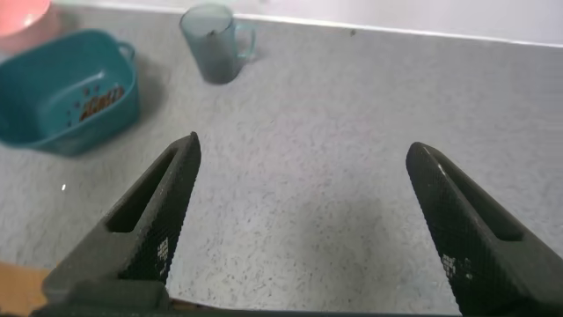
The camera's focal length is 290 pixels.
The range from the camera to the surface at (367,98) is five hundred millimetres.
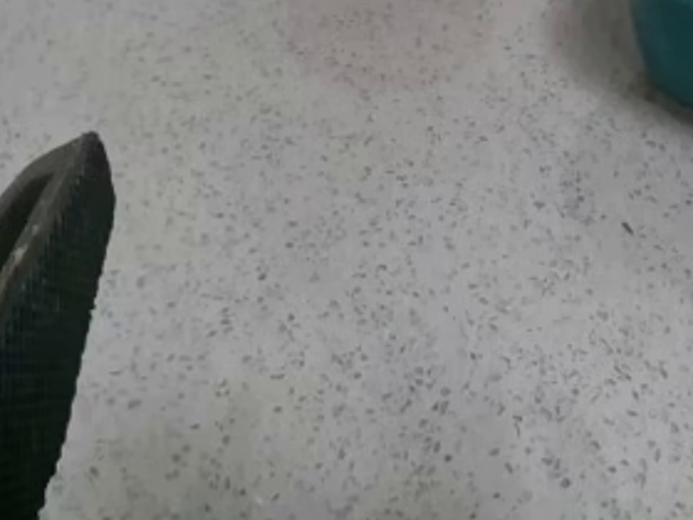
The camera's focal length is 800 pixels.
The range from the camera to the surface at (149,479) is two hundred seventy-two millimetres.
